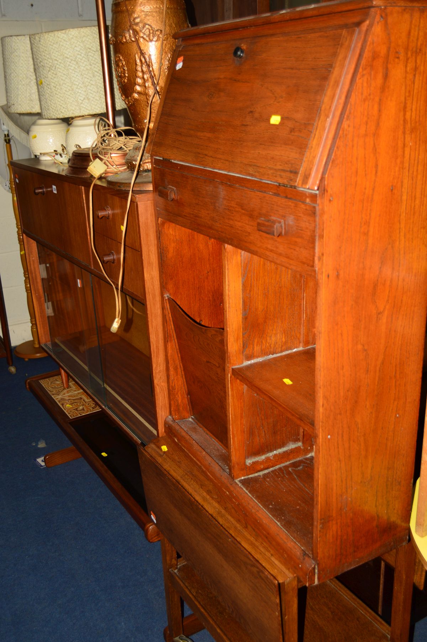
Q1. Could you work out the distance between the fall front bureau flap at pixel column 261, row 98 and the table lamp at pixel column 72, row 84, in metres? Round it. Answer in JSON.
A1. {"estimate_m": 1.29}

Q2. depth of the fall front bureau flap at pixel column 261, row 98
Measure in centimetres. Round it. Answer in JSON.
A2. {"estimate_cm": 220}

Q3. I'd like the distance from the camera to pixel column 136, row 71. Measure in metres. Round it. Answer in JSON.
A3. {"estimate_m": 2.91}

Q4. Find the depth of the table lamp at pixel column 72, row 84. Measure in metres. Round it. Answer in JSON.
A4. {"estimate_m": 3.28}

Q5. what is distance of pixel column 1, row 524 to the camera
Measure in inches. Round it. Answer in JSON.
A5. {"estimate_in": 144}

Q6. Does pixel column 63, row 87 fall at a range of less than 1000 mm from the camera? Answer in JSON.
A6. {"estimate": false}

